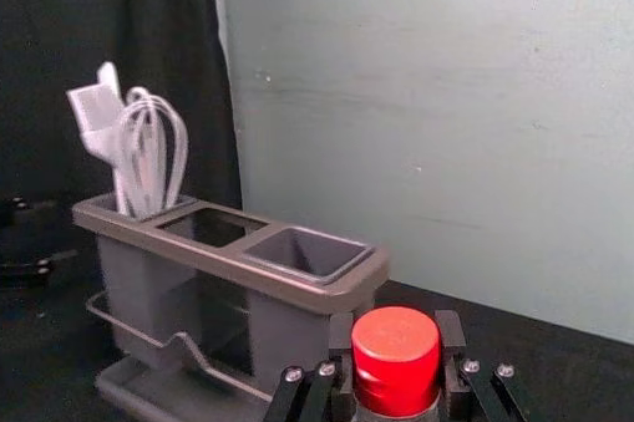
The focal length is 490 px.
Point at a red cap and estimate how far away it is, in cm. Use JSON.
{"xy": [395, 339], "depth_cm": 12.5}
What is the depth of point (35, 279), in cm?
40.0
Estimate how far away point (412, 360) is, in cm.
11.8
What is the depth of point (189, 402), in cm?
37.3
